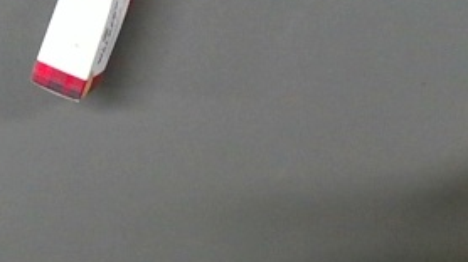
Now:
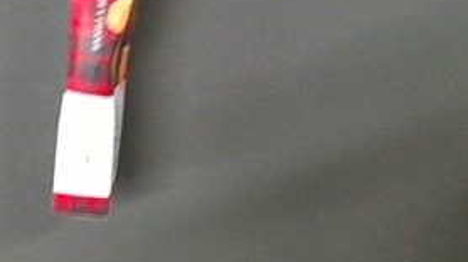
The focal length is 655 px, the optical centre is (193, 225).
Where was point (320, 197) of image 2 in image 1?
[283, 159]
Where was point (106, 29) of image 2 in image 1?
out of view
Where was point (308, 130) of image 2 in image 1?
[288, 91]
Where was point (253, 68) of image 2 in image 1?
[252, 17]
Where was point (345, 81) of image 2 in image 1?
[334, 54]
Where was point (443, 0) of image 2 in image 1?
[441, 5]
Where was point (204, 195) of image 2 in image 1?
[176, 126]
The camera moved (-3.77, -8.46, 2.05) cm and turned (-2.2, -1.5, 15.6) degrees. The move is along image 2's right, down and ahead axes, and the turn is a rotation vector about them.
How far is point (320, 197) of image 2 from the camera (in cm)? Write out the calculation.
Same point in image 1: (283, 159)
Lens distortion: small
Without the rotation = (283, 159) rotated by (2.2, 1.5, -15.6) degrees = (276, 109)
Disparity in y = 109 - 197 = -88 px
Pixels from centre = 109 - 225 = -116 px
Depth = (focal length * move down - pixels from centre * move ahead) / disparity = (655 * (-8.46) - (-116) * 2.05) / (-88) = (-5541.3 - (-237.8)) / (-88) = -5303.5 / (-88) = 60.3 cm
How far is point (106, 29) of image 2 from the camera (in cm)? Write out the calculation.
Same point in image 1: out of view, so can't triangulate
Depth by eye: about 43.8 cm
